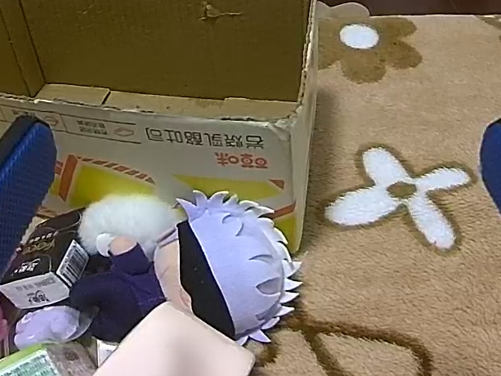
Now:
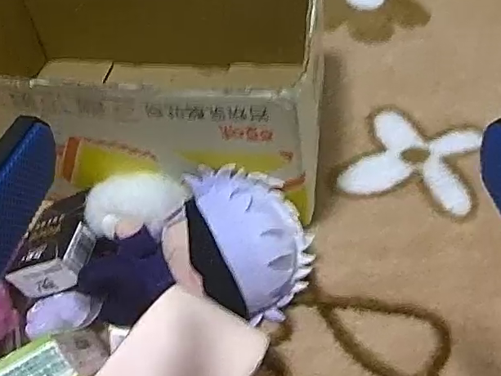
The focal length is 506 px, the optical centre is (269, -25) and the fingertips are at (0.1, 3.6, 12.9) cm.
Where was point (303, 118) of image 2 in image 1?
[296, 149]
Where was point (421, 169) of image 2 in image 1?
[407, 204]
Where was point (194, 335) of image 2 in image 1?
[182, 351]
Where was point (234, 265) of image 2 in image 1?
[223, 286]
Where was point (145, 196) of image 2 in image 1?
[140, 217]
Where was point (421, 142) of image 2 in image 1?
[408, 178]
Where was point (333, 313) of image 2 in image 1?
[318, 337]
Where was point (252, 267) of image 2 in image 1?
[240, 290]
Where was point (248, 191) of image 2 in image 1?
[239, 216]
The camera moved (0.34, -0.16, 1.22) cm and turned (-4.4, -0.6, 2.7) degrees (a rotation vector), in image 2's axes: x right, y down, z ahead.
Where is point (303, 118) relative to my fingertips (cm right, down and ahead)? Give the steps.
Match in image 1: (296, 149)
Lens distortion: too large to triangulate
Depth by eye ≈ 22.3 cm
Right of the camera ≈ 1.6 cm
Down from the camera ≈ 6.5 cm
Offset = (right, down, depth) - fingertips = (1.6, 6.5, 22.3) - (0.1, 3.6, 12.9) = (1.5, 2.9, 9.4) cm
Would closing now pinch that exact spot? no
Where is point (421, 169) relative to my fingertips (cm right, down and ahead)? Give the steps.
Match in image 1: (407, 204)
Lens distortion: too large to triangulate
Depth by eye ≈ 28.1 cm
Right of the camera ≈ 9.2 cm
Down from the camera ≈ 11.7 cm
Offset = (right, down, depth) - fingertips = (9.2, 11.7, 28.1) - (0.1, 3.6, 12.9) = (9.1, 8.1, 15.2) cm
Would closing now pinch that exact spot? no
